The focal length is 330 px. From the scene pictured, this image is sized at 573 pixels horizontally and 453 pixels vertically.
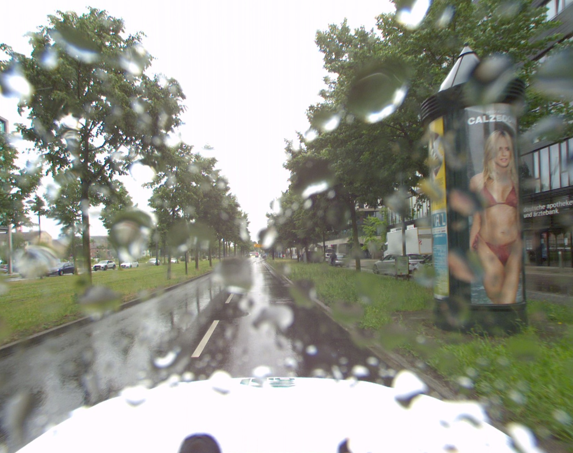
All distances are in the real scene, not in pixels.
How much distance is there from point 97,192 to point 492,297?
13272mm

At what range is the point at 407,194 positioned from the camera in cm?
1603

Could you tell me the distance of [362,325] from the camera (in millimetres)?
6745

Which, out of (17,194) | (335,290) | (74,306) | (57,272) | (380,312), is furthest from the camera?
(57,272)

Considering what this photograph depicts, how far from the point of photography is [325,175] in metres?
14.0

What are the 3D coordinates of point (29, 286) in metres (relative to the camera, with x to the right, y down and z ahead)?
(-15.36, 3.53, 18.69)

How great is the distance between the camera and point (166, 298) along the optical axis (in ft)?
41.1

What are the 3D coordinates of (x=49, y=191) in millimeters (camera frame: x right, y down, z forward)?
(-22243, -3192, 30080)

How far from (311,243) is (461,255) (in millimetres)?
34823

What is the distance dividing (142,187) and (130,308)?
12.2 meters

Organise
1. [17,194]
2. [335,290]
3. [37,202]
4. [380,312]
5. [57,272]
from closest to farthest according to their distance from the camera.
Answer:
[380,312]
[335,290]
[17,194]
[37,202]
[57,272]

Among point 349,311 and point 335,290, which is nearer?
point 349,311

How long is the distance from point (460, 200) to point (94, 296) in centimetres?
1036

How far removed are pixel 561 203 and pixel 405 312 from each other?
19.9m

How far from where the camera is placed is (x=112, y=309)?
895 cm

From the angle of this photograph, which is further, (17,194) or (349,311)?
(17,194)

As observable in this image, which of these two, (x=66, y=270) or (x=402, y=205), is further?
(x=66, y=270)

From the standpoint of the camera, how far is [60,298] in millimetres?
12016

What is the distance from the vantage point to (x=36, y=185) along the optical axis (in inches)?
859

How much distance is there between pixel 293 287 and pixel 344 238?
183 feet

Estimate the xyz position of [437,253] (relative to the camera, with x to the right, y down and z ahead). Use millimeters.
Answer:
(2878, 533, 6629)

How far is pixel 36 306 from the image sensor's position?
1017 centimetres

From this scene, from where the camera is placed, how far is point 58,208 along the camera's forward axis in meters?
28.5
